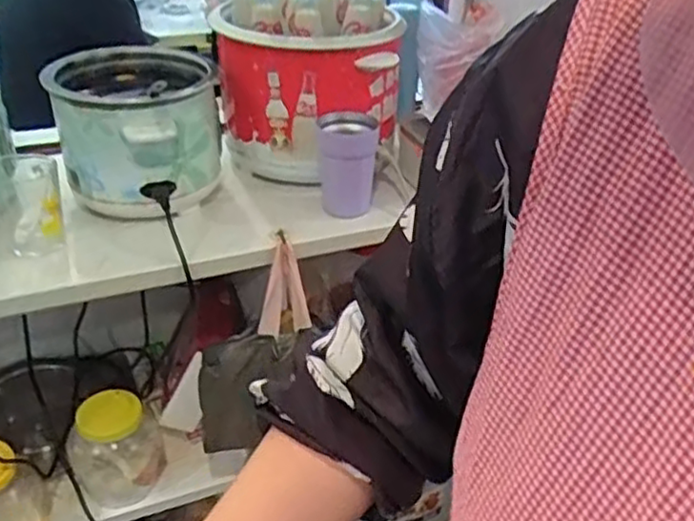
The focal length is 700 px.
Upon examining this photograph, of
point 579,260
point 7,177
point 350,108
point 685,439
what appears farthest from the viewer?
point 350,108

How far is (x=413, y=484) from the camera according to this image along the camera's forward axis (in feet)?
1.434

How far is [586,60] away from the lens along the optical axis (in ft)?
0.806

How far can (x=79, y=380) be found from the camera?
4.322 ft

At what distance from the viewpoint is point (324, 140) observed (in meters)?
0.919

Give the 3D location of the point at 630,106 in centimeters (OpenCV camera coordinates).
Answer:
(9.4, -5.1, 22.9)

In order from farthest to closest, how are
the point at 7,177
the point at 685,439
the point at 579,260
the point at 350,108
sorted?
the point at 350,108
the point at 7,177
the point at 579,260
the point at 685,439

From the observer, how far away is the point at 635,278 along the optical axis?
0.224 m

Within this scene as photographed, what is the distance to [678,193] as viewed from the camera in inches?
8.51

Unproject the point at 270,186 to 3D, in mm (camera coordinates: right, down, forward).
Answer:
(-115, -111, 1047)

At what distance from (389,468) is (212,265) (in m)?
0.535

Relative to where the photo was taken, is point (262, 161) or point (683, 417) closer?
point (683, 417)

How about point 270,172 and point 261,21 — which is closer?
point 261,21

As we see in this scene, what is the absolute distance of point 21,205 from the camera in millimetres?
886

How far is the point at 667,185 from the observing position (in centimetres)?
21.9

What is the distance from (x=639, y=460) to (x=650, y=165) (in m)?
0.094

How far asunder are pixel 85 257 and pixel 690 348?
2.617ft

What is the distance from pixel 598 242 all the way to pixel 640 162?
2.9 cm

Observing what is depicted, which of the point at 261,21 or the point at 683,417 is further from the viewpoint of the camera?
the point at 261,21

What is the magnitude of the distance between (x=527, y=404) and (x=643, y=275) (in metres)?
0.064

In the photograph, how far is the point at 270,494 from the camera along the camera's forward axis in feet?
1.349

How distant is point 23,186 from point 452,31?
60.0 centimetres

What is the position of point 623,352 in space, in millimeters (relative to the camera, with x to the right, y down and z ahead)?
(90, 30, 224)
